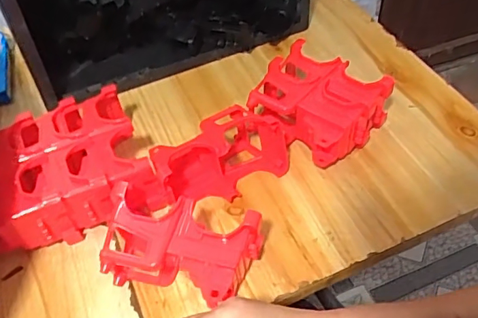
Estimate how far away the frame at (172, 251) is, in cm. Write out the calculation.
Opposite edges: (108, 225), (258, 259)
True size ~ 15.3 cm
Size in pixels = sqrt((258 - 108)**2 + (259 - 225)**2) = 154 px
Focal length ~ 500 px
Distance = focal length * true size / size in pixels = 500 * 15.3 / 154 = 49.7 cm
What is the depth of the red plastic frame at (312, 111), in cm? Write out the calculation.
Opposite edges: (270, 61), (367, 141)
True size ~ 16.4 cm
Size in pixels = sqrt((367 - 270)**2 + (141 - 61)**2) = 126 px
Distance = focal length * true size / size in pixels = 500 * 16.4 / 126 = 65.1 cm
